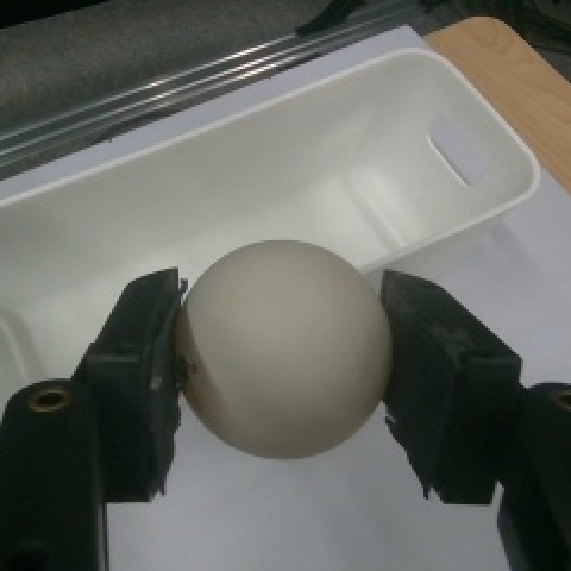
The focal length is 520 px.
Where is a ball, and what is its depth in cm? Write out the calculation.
Location: (281, 327)
Edges: (187, 365), (389, 332)
Span in the image = sqrt((389 - 187)^2 + (365 - 332)^2) = 205 px
True span: about 3.5 cm
Depth = focal length * true span / span in the image = 520 * 3.5 / 205 = 8.9 cm
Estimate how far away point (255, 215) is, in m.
0.316
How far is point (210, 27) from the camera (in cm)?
129.4
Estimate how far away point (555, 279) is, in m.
0.312
